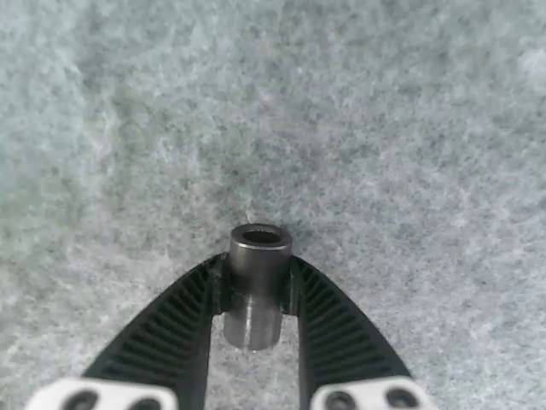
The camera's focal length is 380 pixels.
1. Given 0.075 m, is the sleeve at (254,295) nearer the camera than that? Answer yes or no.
No
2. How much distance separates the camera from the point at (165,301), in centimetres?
Estimated at 9.9 cm.
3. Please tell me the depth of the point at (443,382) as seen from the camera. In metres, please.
It's 0.139 m away.
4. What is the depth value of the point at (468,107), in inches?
4.2 in, roughly.
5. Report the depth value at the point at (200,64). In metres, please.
Roughly 0.103 m from the viewpoint.
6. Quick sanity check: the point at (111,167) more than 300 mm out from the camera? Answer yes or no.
No
